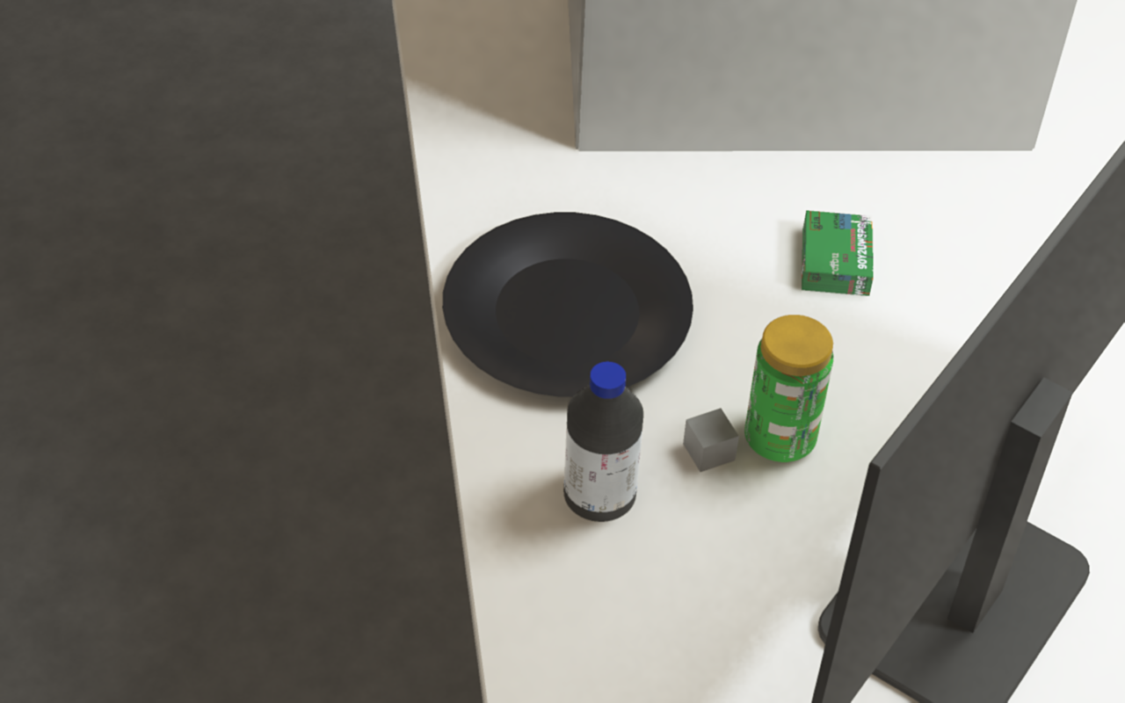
What depth does the camera see the spot at pixel [118, 631] at? I need it in meters.
2.43 metres.

What depth does the camera see the plate @ [566, 301] at? I need it in meters.
1.89 metres.

What depth does the camera see the jar @ [789, 387] at? I need it in meters.
1.68 metres.

What depth does the camera see the box @ [838, 253] at? I need it in meters.
1.91 metres.

What depth does the camera see the bottle @ [603, 446] at? I need it in meters.
1.63 metres.

What depth does the camera see the spot at pixel [869, 242] at? I need it in meters.
1.92 metres.

The spot at pixel [67, 560] or the spot at pixel [83, 85], farther from camera?
The spot at pixel [83, 85].

Camera-to-spot at pixel [34, 317] range? I need it in meters.
2.78 metres.

